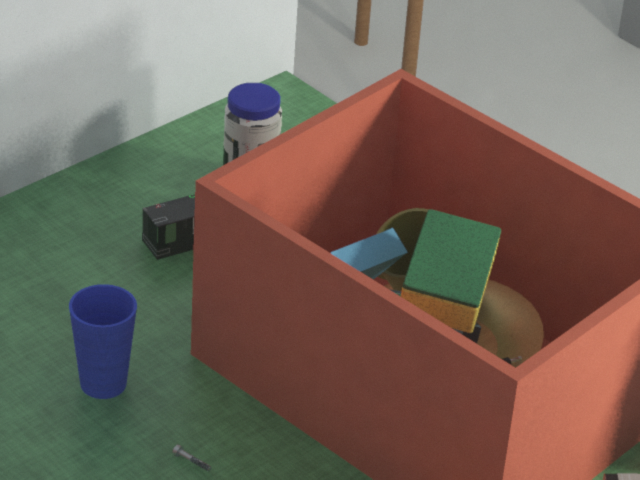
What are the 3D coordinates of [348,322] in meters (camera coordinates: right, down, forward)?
(0.026, 0.077, 1.945)

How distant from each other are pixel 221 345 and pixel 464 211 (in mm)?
302

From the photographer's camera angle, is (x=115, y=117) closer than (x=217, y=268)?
No

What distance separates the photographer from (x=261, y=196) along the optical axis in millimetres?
2094

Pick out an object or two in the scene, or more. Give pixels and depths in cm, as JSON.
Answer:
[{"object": "cup", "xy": [103, 338], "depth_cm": 203.2}, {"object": "sponge", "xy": [451, 268], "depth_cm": 197.2}]

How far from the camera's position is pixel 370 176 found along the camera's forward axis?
2231 millimetres

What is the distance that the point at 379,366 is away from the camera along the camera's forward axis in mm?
1940

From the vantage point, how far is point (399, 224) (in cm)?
212.9

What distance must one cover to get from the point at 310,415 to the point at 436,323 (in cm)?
23.5

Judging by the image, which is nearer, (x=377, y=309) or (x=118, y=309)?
(x=377, y=309)

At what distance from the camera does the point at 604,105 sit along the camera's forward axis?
402.1 centimetres

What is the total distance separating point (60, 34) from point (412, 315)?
62.3cm

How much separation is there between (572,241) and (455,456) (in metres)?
0.306

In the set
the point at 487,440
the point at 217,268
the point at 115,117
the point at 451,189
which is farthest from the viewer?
the point at 115,117

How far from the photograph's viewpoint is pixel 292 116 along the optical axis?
8.238 ft

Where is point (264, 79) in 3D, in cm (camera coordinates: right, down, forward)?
(-6.8, -19.7, 257.0)

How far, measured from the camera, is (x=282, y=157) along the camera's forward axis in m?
2.090

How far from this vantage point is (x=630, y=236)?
205.2 centimetres
